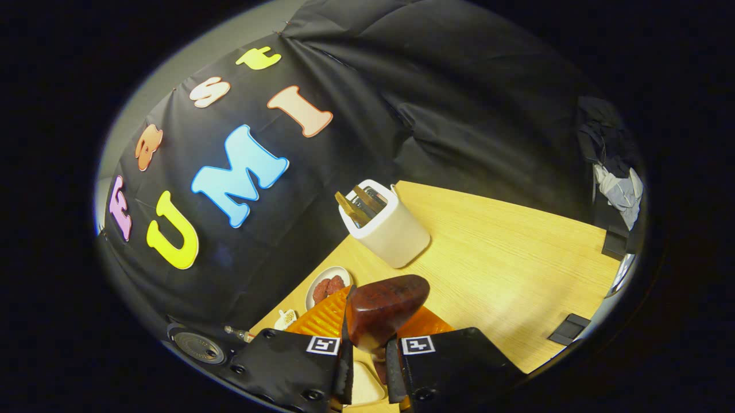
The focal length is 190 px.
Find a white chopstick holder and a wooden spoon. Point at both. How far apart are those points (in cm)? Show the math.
White chopstick holder: pixel (390, 229), depth ≈ 34.2 cm
Wooden spoon: pixel (382, 310), depth ≈ 6.3 cm
Gap in the image plane ≈ 3.8 cm
Depth gap = 34.2 - 6.3 = 27.9 cm
Straight-line distance = sqrt(gap in the image plane^2 + depth gap^2) = sqrt(3.8^2 + 27.9^2) = 28.2 cm
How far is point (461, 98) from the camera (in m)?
0.510
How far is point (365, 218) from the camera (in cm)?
36.3
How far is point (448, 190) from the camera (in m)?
0.485
